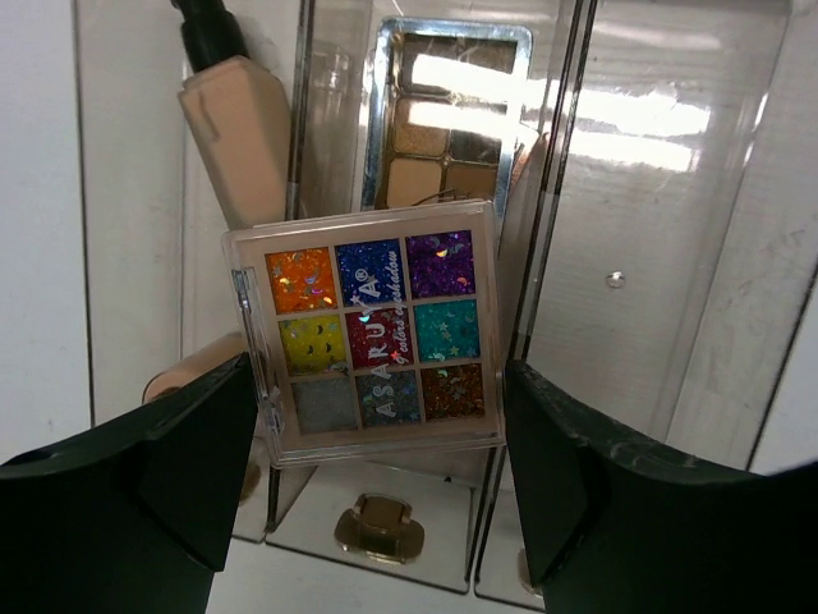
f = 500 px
[request] If x runs from the photo's left edge rightward, is the beige foundation bottle @ x=234, y=102's x minus the multicolour eyeshadow palette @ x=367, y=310's x positive?
[reply] no
[request] Trimming the picture strip by strip from its bottom, does the multicolour eyeshadow palette survive longer than the beige foundation bottle @ x=234, y=102?
[reply] no
[request] Which side of the multicolour eyeshadow palette, left or right in the image, would need padding to protect it from a sideways knock against the beige foundation bottle @ x=234, y=102?
[reply] left
[request] If the robot must leave behind whichever item appears nearer the top of the photo, which of the beige foundation bottle @ x=234, y=102 or the multicolour eyeshadow palette does it take?
[reply] the multicolour eyeshadow palette
